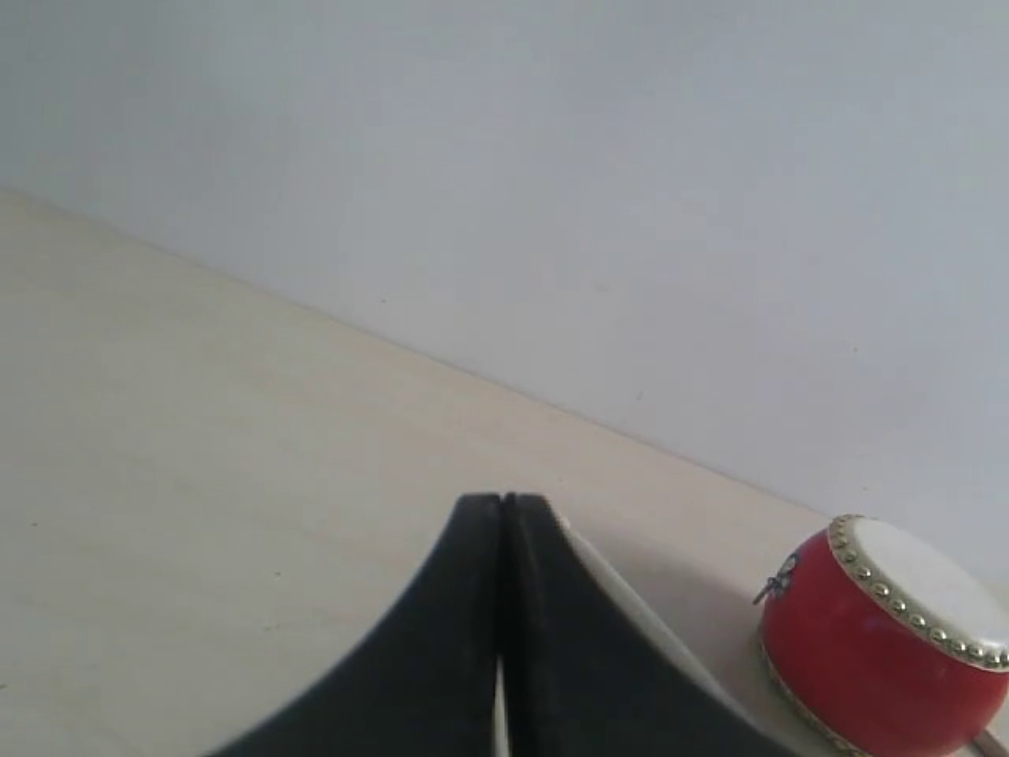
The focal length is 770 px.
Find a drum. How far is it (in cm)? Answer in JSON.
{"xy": [882, 655], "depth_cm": 44.1}
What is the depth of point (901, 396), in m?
0.721
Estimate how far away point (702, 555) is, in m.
0.598
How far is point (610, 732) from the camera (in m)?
0.061
